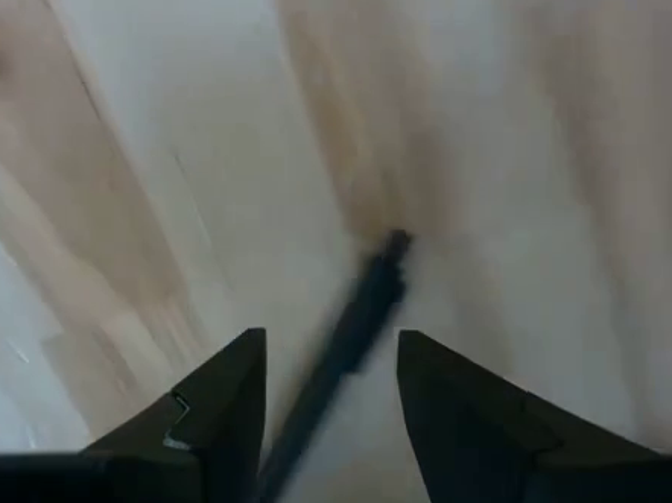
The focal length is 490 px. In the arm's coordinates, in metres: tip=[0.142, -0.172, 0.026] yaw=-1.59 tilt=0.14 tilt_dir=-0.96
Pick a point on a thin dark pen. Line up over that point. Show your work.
Thin dark pen: at (348, 339)
Going straight down, the gripper lands at: (311, 303)
Gap right in the image ≈ 0.011 m
Gap up in the image ≈ -0.012 m
Image right, in the arm's axes = (cos(yaw), sin(yaw)) = (cos(-1.59), sin(-1.59)) = (-0.019, -1.000)
Image up, in the arm's axes = (-sin(yaw), cos(yaw)) = (1.000, -0.019)
Move = gap right × image right + gap up × image up = 0.011 × (-0.019, -1.000) + (-0.012) × (1.000, -0.019) = (-0.012, -0.011) m
Goal = tip + move = (0.142, -0.172) + (-0.012, -0.011) = (0.130, -0.183) m
Distance to move = √((-0.012)² + (-0.011)²) = 0.016 m
Already lined up (within 0.02 m)? 0.016 < 0.02, so yes
